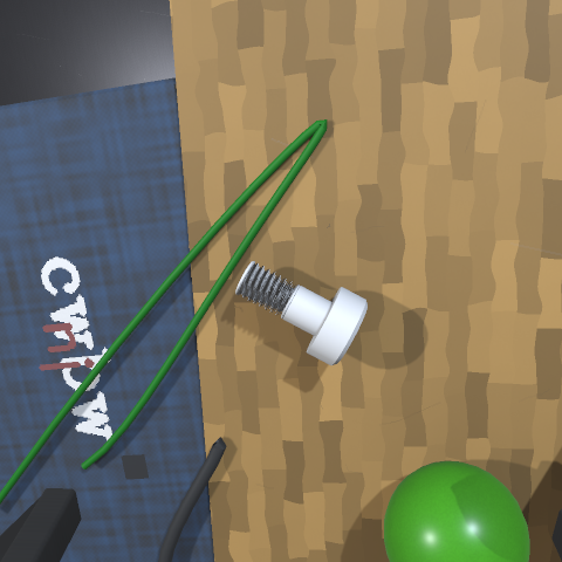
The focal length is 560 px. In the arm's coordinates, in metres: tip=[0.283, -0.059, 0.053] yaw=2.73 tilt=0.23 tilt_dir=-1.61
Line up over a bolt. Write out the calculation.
Bolt: pixel (308, 310)
Spot straight below the gripper: (344, 340)
Error right in the image ≈ -0.014 m
Error up in the image ≈ 0.019 m
Image right, in the arm's axes = (cos(yaw), sin(yaw)) = (cos(2.73), sin(2.73)) = (-0.916, 0.400)
Image up, in the arm's axes = (-sin(yaw), cos(yaw)) = (-0.400, -0.916)
Move = error right * image right + error up * image up = -0.014 * (-0.916, 0.400) + 0.019 * (-0.400, -0.916) = (0.005, -0.023) m
Target = tip + move = (0.283, -0.059) + (0.005, -0.023) = (0.288, -0.082) m
Length of the move = sqrt(0.005^2 + (-0.023)^2) = 0.024 m
Lined up to begin with (within 0.02 m)? 0.024 >= 0.02, so no
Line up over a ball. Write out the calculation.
Ball: pixel (454, 518)
Spot straight below the gripper: (344, 340)
Error right in the image ≈ 0.044 m
Error up in the image ≈ -0.049 m
Image right, in the arm's axes = (cos(yaw), sin(yaw)) = (cos(2.73), sin(2.73)) = (-0.916, 0.400)
Image up, in the arm's axes = (-sin(yaw), cos(yaw)) = (-0.400, -0.916)
Move = error right * image right + error up * image up = 0.044 * (-0.916, 0.400) + (-0.049) * (-0.400, -0.916) = (-0.021, 0.062) m
Target = tip + move = (0.283, -0.059) + (-0.021, 0.062) = (0.262, 0.003) m
Length of the move = sqrt((-0.021)^2 + 0.062^2) = 0.065 m
Lined up to begin with (within 0.02 m)? 0.065 >= 0.02, so no
